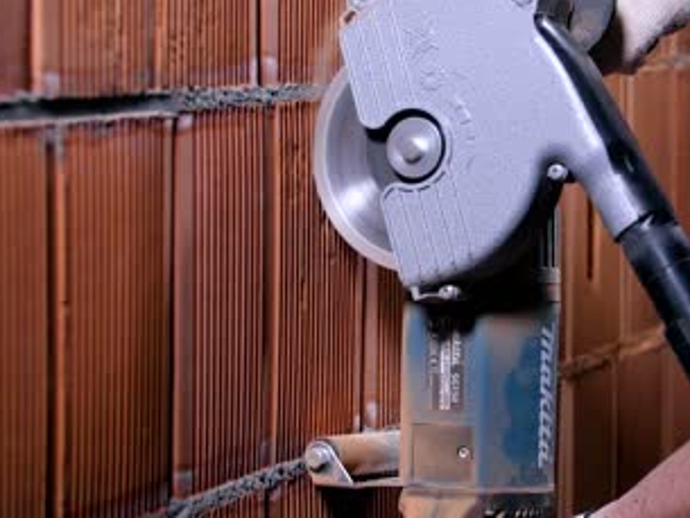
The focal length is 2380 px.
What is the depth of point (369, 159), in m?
1.53
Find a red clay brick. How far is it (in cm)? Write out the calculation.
Pixel: (222, 297)
Edge pixels: (218, 482), (227, 111)
Span in pixels = sqrt((227 - 218)^2 + (482 - 111)^2) = 371 px
Physical span: about 23.5 cm
Depth = focal length * physical span / span in pixels = 2380 * 23.5 / 371 = 150.8 cm
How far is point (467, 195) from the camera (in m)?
1.45
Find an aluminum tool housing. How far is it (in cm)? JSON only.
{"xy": [476, 123], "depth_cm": 144.9}
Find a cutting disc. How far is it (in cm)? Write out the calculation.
Pixel: (351, 175)
Edge pixels: (333, 80), (376, 263)
Span in pixels = sqrt((376 - 333)^2 + (263 - 80)^2) = 188 px
Physical span: about 12.3 cm
Depth = focal length * physical span / span in pixels = 2380 * 12.3 / 188 = 155.7 cm
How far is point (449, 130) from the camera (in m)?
1.46
